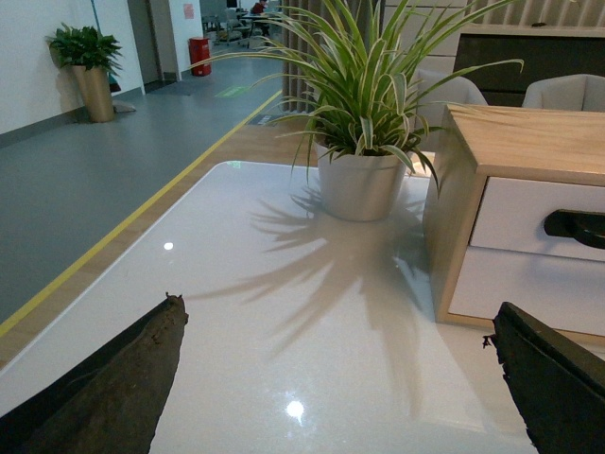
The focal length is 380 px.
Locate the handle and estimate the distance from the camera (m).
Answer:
[577, 228], 0.341 m

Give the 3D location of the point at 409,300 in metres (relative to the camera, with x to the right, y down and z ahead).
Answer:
(0.143, 0.090, 0.501)

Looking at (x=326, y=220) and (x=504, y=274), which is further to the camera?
(x=326, y=220)

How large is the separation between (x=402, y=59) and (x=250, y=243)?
0.366 metres

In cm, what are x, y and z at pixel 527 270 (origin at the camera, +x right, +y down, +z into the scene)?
(23.6, 3.9, 39.4)

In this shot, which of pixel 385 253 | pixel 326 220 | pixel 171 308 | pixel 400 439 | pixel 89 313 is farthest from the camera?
pixel 326 220

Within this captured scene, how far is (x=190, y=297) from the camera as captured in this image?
1.643 ft

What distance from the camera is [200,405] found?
36.5cm

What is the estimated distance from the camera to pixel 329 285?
527 mm

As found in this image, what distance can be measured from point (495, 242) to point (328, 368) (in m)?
0.218

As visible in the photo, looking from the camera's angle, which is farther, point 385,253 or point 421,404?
point 385,253

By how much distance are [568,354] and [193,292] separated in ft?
1.572

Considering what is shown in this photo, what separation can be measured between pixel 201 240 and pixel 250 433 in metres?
0.344

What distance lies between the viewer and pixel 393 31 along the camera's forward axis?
20.94 inches

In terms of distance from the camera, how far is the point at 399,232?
2.142 feet

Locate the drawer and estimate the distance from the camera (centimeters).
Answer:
(515,213), 36.2 centimeters

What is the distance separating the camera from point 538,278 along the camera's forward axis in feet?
1.302

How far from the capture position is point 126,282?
1.725 ft

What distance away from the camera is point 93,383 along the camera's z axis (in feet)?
0.218
